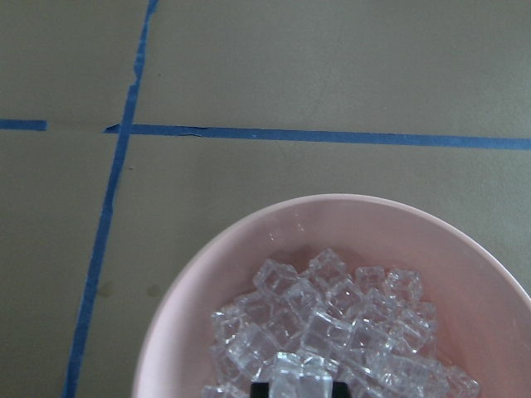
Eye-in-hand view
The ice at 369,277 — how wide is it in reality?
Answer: 1.3 centimetres
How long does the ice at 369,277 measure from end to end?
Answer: 1.8 centimetres
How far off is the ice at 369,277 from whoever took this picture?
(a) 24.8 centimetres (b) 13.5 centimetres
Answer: (a)
